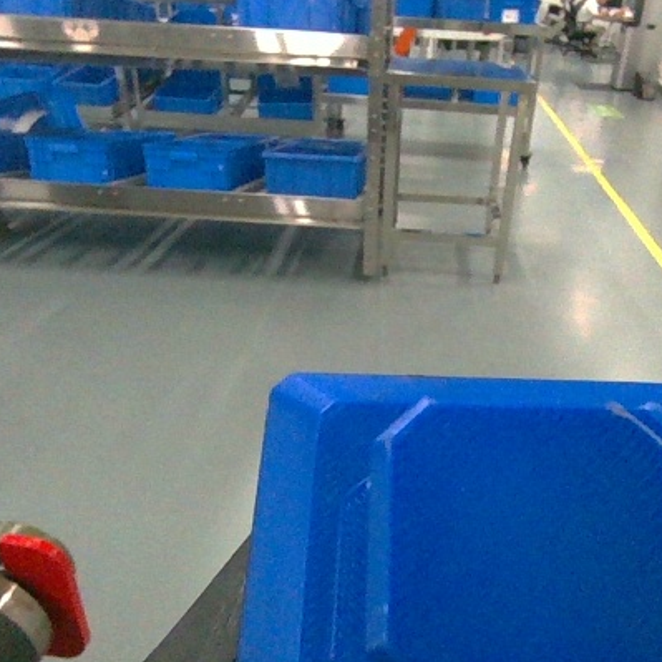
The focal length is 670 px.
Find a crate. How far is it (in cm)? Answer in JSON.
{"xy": [334, 175], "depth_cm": 245.6}
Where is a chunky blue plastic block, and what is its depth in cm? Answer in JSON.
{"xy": [488, 578], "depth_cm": 6.4}
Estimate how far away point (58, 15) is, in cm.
219.7
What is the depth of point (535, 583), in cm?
6.5
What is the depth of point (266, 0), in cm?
214.7
